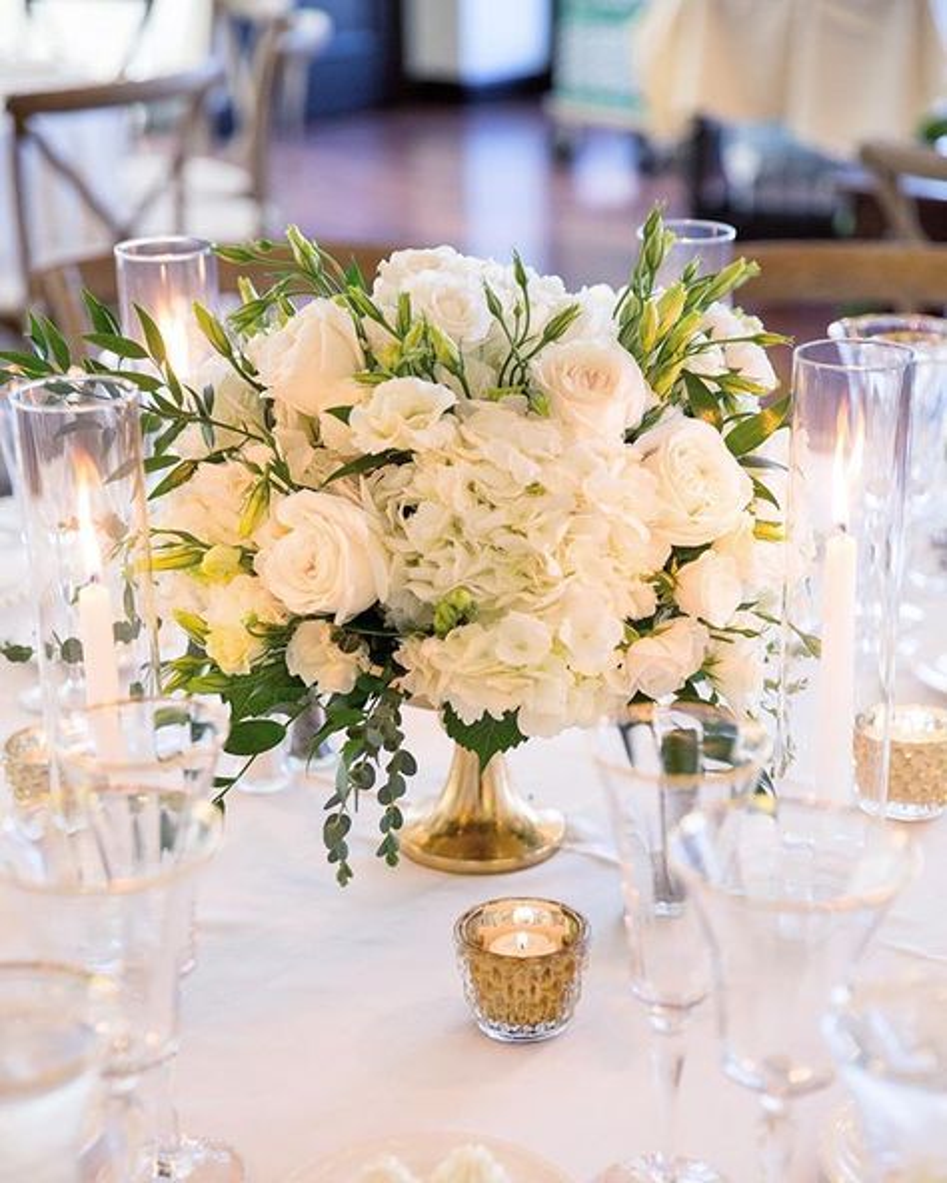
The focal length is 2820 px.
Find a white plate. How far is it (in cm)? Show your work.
Position in the image: (426, 1158)
Edge pixels: (288, 1176), (564, 1172)
Size in the image = √((564 - 288)² + (1176 - 1172)²) = 276 px
True size ≈ 13.8 cm
Distance = focal length × true size / size in the image = 2820 × 13.8 / 276 = 141.0 cm
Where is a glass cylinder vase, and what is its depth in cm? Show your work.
Position in the image: (842, 564)
Edge pixels: (834, 800), (854, 340)
Size in the image = √((854 - 834)² + (800 - 340)²) = 460 px
True size ≈ 26.2 cm
Distance = focal length × true size / size in the image = 2820 × 26.2 / 460 = 160.6 cm
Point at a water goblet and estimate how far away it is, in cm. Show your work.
Position in the image: (652, 892)
Edge pixels: (660, 1180), (676, 704)
Size in the image = √((676 - 660)² + (1180 - 704)²) = 476 px
True size ≈ 22.1 cm
Distance = focal length × true size / size in the image = 2820 × 22.1 / 476 = 130.9 cm
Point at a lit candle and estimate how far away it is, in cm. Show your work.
Position in the image: (840, 630)
Edge pixels: (832, 798), (844, 410)
Size in the image = √((844 - 832)² + (798 - 410)²) = 388 px
True size ≈ 21.8 cm
Distance = focal length × true size / size in the image = 2820 × 21.8 / 388 = 158.4 cm
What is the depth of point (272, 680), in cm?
159.5
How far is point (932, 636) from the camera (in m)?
2.026
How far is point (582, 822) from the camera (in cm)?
175.7
